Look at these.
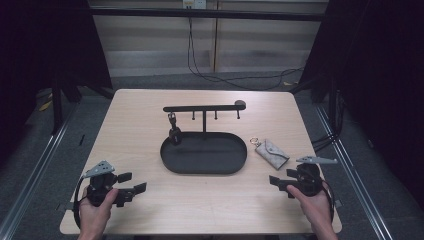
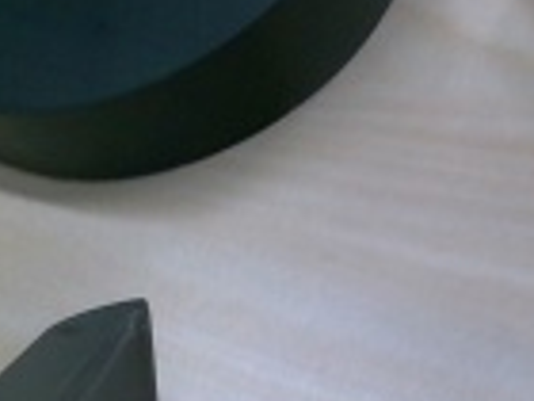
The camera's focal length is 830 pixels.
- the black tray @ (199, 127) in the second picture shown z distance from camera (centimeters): 21
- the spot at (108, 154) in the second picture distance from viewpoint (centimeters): 21
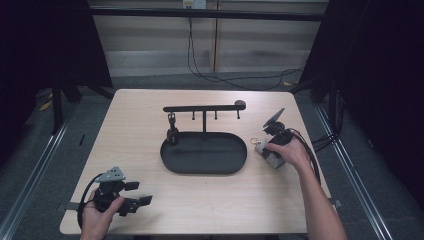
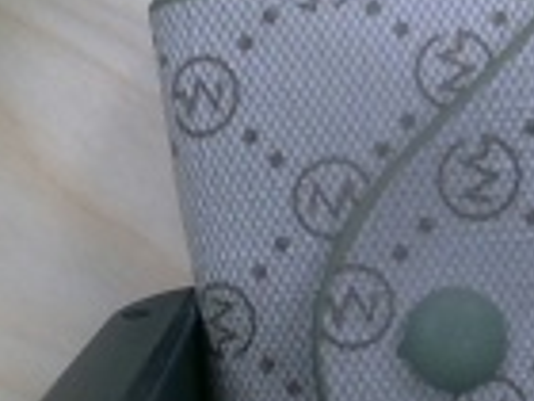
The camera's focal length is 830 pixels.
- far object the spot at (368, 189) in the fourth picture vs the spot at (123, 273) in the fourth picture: spot at (123, 273) in the fourth picture
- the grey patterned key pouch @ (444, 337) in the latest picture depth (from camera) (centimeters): 8
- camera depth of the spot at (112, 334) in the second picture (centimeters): 9
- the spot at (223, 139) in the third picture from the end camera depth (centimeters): 21
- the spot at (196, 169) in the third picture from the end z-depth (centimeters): 22
